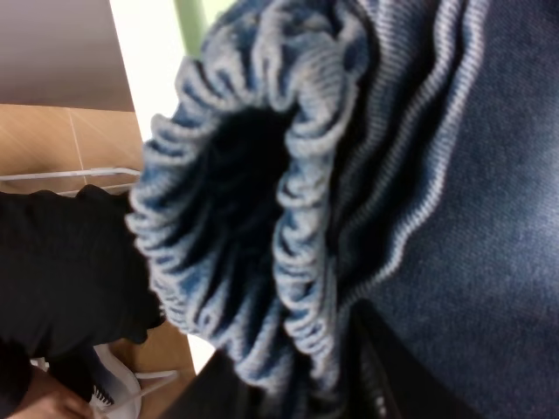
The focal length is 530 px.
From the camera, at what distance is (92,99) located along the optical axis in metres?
0.80

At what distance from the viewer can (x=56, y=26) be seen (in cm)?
45.9

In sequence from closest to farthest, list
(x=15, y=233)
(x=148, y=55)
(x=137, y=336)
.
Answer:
(x=148, y=55) → (x=15, y=233) → (x=137, y=336)

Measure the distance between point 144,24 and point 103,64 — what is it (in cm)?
38.6

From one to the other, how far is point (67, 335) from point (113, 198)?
0.481 ft

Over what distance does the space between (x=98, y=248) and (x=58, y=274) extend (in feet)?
0.15

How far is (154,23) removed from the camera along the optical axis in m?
0.24

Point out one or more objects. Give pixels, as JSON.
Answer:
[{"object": "gathered elastic waistband", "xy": [297, 174]}]

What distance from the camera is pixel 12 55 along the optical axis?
542 mm

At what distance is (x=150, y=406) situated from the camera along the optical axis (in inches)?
45.26

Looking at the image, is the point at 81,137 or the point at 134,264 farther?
the point at 81,137

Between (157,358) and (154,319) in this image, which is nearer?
(154,319)

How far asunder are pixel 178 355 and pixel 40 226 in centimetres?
68.2

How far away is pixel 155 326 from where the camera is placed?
1.975ft

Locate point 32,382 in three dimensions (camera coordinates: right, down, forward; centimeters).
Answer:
(-26.6, 19.0, 57.9)

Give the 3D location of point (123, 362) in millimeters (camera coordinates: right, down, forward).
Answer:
(-344, 345, 1183)

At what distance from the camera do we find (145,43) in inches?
9.65

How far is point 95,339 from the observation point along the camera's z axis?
569mm
